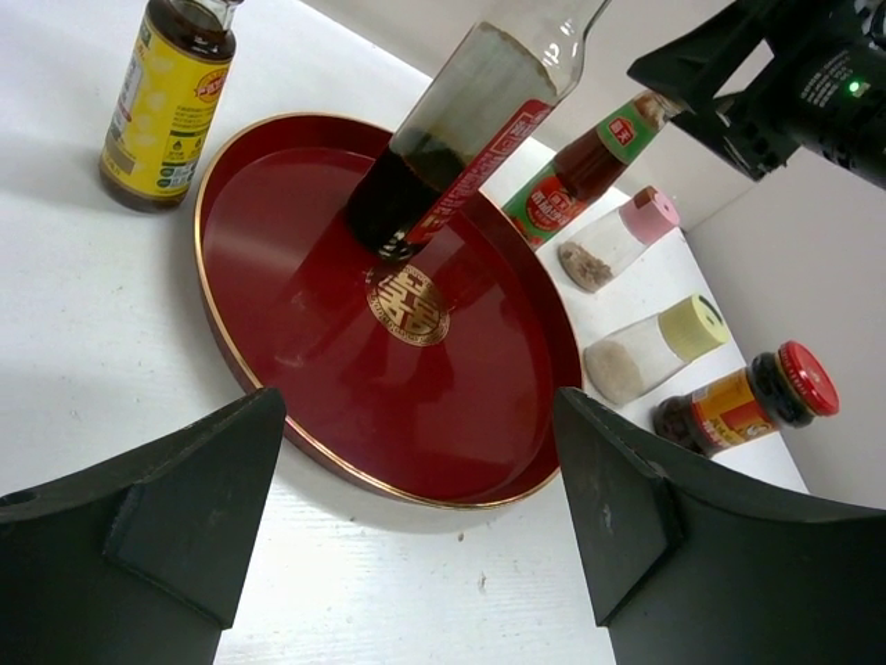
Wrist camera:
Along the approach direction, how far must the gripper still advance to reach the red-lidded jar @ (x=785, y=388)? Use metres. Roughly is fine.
0.16 metres.
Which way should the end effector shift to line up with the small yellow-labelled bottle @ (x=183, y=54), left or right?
Left.
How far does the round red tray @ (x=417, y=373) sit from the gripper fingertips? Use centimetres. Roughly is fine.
20 centimetres.
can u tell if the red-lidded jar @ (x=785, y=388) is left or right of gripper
Right.
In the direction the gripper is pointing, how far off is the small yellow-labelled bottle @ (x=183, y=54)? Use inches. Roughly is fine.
6 inches.
